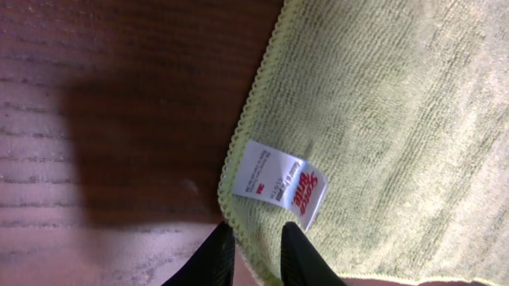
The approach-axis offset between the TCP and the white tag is 1.6 cm.
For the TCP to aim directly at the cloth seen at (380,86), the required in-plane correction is 5.3 cm right and 4.6 cm up.
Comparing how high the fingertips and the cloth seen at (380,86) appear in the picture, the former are lower.
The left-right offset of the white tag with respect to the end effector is 1.0 cm right.
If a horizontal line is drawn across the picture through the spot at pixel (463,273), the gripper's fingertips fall above it.
